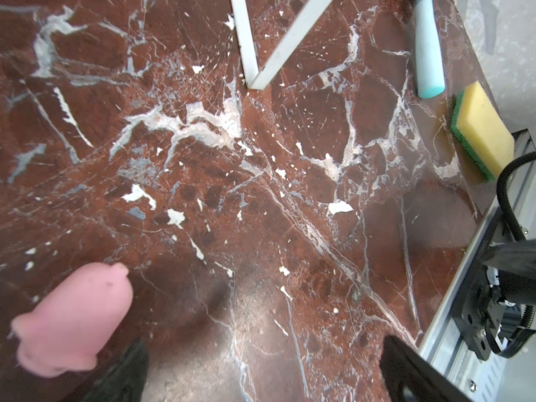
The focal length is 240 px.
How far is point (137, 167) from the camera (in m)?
0.138
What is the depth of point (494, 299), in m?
0.276
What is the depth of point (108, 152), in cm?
13.2
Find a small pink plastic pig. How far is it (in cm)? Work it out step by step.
Pixel: (69, 326)
Endpoints: (53, 290), (100, 350)
Size in pixels = sqrt((100 - 53)^2 + (350 - 290)^2) = 76 px
True size: about 3.1 cm
Distance = focal length * true size / size in pixels = 240 * 3.1 / 76 = 9.8 cm
